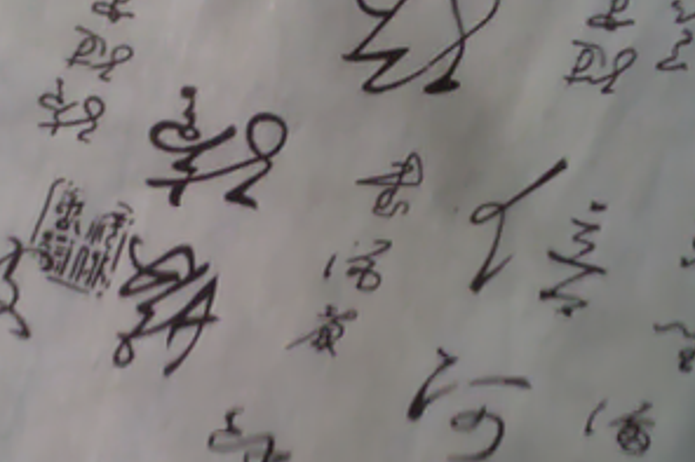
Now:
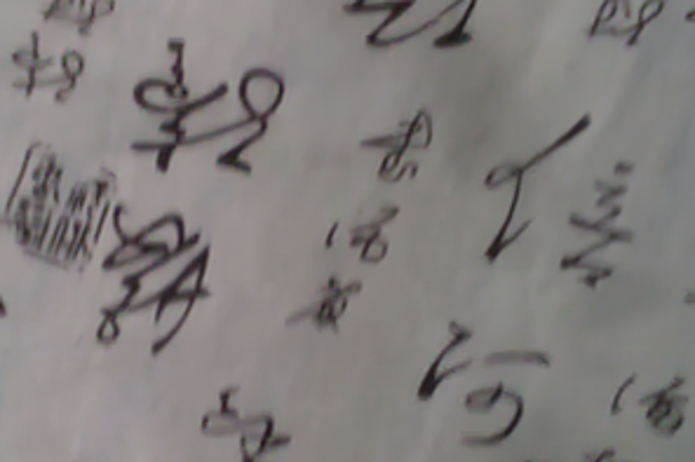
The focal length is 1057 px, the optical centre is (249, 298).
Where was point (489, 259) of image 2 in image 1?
[474, 290]
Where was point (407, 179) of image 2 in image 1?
[399, 215]
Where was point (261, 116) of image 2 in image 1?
[266, 156]
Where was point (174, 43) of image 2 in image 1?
[187, 89]
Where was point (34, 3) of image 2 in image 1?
[58, 50]
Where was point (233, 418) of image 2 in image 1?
[237, 436]
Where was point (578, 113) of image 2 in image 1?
[556, 156]
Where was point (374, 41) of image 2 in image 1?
[369, 87]
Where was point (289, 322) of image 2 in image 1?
[290, 347]
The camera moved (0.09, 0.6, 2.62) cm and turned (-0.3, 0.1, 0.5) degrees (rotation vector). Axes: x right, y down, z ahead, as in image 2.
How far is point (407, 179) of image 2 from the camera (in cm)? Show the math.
Same point in image 1: (399, 215)
Lens distortion: small
With the camera's turn undone = (399, 215) rotated by (0.3, -0.1, -0.5) degrees = (396, 208)
Parallax in y = 208 - 179 = 29 px
Pixels from centre = 208 - 298 = -90 px
Depth = (focal length * move down - pixels from centre * move ahead) / parallax = (1057 * 0.6 - (-90) * 2.62) / 29 = (634.2 - (-235.8)) / 29 = 870 / 29 = 30.0 cm
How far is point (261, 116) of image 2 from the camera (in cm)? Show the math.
Same point in image 1: (266, 156)
Lens distortion: small
With the camera's turn undone = (266, 156) rotated by (0.3, -0.1, -0.5) degrees = (263, 150)
Parallax in y = 150 - 116 = 34 px
Pixels from centre = 150 - 298 = -148 px
Depth = (focal length * move down - pixels from centre * move ahead) / parallax = (1057 * 0.6 - (-148) * 2.62) / 34 = (634.2 - (-387.76)) / 34 = 1021.96 / 34 = 30.1 cm
